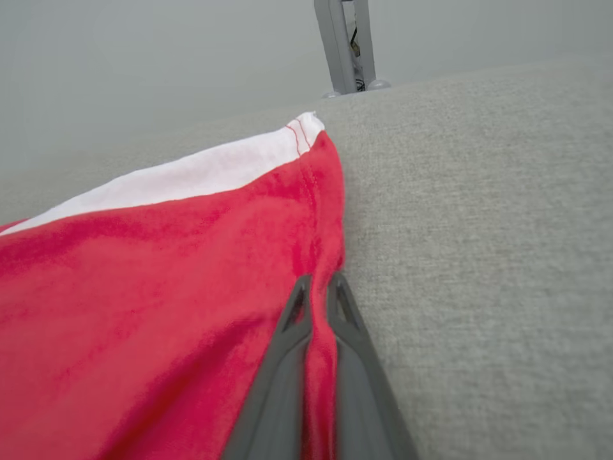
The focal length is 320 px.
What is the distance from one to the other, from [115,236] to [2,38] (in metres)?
0.59

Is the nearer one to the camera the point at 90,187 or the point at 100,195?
the point at 100,195

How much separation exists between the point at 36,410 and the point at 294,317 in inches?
3.50

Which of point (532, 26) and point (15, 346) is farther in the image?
point (532, 26)

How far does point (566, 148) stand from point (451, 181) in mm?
50

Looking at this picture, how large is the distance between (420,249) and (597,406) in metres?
0.06

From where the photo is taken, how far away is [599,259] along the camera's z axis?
0.09 metres

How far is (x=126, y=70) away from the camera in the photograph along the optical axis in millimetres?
514

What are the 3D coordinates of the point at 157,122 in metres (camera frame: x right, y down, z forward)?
(-0.262, -0.188, 0.574)

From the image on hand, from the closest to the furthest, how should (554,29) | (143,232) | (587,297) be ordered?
(587,297) < (143,232) < (554,29)

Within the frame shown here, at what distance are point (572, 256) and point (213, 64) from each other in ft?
1.73

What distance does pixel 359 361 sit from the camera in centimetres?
6.5

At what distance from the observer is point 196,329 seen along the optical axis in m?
0.10

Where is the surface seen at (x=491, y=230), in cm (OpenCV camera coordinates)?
(6.5, 0.0, 10.8)

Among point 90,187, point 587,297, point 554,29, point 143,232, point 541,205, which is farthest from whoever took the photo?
point 554,29

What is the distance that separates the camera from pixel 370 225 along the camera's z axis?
124 millimetres

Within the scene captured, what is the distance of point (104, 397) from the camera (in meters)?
0.09

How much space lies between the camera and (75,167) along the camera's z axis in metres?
0.27

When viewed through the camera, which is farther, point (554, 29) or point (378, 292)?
point (554, 29)

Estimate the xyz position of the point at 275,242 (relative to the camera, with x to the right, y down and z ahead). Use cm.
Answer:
(-1.2, 0.5, 12.0)

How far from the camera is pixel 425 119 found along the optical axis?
170 millimetres

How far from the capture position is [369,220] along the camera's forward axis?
126mm

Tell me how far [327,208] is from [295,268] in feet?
0.09
